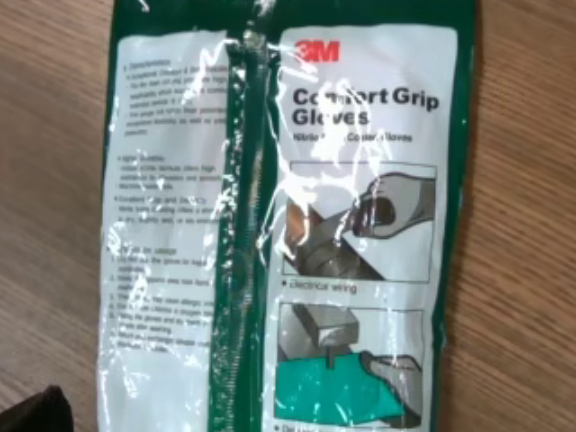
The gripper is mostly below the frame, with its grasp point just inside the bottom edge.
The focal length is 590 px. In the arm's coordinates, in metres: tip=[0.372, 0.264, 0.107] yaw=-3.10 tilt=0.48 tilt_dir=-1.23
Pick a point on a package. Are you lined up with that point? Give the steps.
Package: pixel (292, 36)
Spot straight below the gripper: (397, 324)
Error right in the picture: about -0.037 m
Error up in the picture: about 0.097 m
Picture right, in the arm's axes = (cos(yaw), sin(yaw)) = (cos(-3.10), sin(-3.10)) = (-0.999, -0.042)
Picture up, in the arm's axes = (-sin(yaw), cos(yaw)) = (0.042, -0.999)
Move = error right * picture right + error up * picture up = -0.037 * (-0.999, -0.042) + 0.097 * (0.042, -0.999) = (0.041, -0.095) m
Target = tip + move = (0.372, 0.264) + (0.041, -0.095) = (0.413, 0.169) m
Distance to move = sqrt(0.041^2 + (-0.095)^2) = 0.103 m
Lined up (within 0.02 m)? 0.103 >= 0.02, so no
